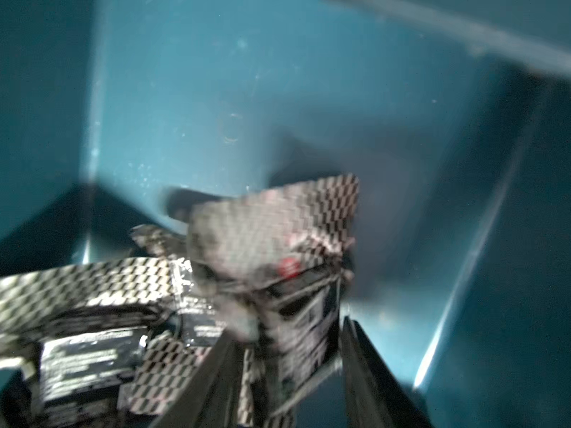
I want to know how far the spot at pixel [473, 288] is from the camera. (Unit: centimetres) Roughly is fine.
around 11 centimetres
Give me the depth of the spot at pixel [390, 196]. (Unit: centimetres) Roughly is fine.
around 10 centimetres
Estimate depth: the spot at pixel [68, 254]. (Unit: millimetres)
around 106 millimetres
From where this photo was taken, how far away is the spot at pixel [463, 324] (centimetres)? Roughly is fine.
around 11 centimetres
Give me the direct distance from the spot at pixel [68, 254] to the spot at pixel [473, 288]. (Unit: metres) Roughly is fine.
around 0.18 metres
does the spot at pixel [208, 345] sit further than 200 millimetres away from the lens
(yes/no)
no
